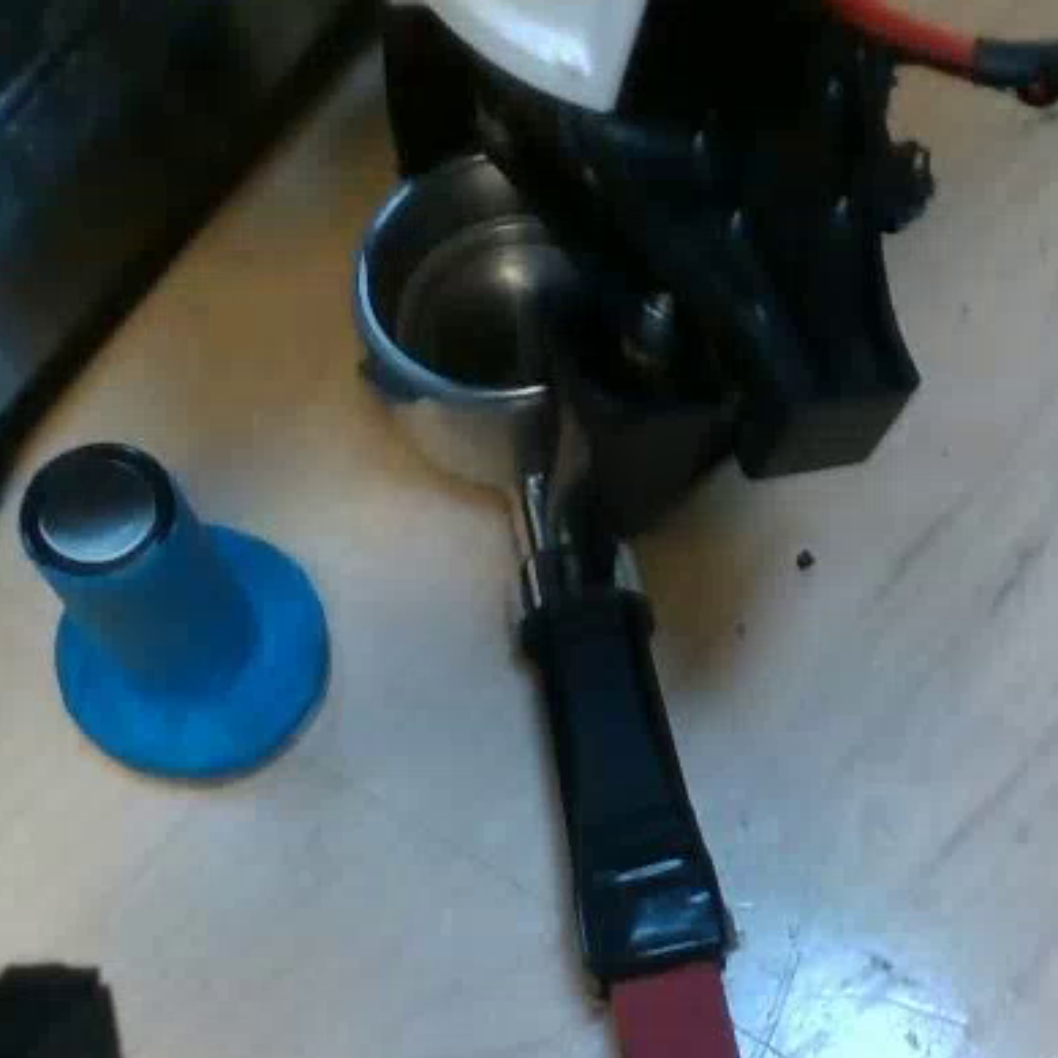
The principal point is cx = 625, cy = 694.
Give the 3D coordinates of the blue tamper relative to the camera origin, in inches, with the axis convention x right, y down, z forward.
-3.0, -0.5, 10.8
